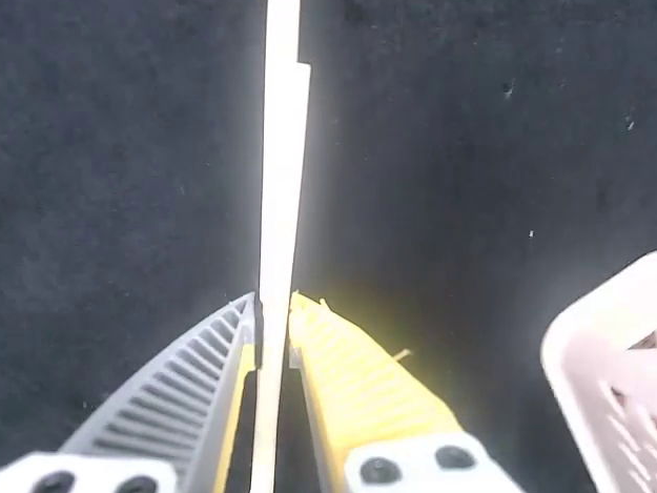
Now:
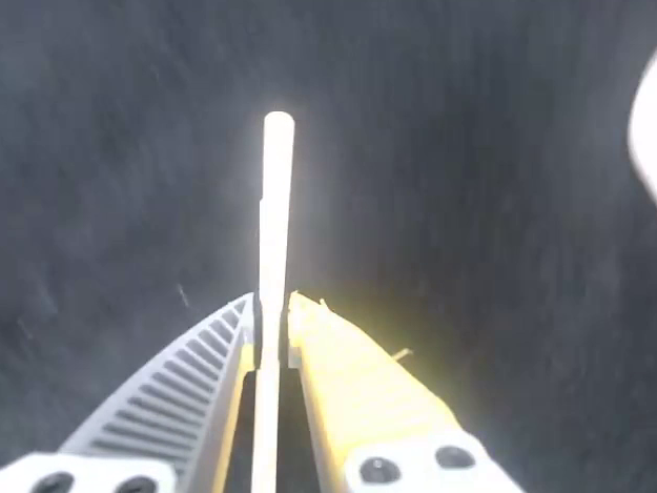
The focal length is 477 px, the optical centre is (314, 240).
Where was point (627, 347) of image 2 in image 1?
[536, 483]
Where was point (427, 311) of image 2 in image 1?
hidden
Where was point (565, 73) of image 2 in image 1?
[533, 279]
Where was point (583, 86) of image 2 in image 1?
[546, 290]
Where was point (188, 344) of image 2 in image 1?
on the gripper
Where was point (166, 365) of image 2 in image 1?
on the gripper
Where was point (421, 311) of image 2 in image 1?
hidden
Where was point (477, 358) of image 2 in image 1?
hidden
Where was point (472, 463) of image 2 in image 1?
on the gripper
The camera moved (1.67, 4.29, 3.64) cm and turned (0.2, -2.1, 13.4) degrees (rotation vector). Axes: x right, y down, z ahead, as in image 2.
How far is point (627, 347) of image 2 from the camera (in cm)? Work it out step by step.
In image 1: (536, 483)
Lens distortion: small
With the camera's turn undone = (536, 483) rotated by (-0.2, 2.1, -13.4) degrees = (610, 429)
Parallax in y = 429 - 347 = 82 px
Pixels from centre = 429 - 240 = 189 px
Depth = (focal length * move down - pixels from centre * move ahead) / parallax = (477 * 4.29 - 189 * 3.64) / 82 = (2046.33 - 687.96) / 82 = 1358.37 / 82 = 16.6 cm
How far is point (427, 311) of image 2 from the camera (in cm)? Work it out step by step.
In image 1: hidden, so can't triangulate
Estimated depth ~ 14.1 cm
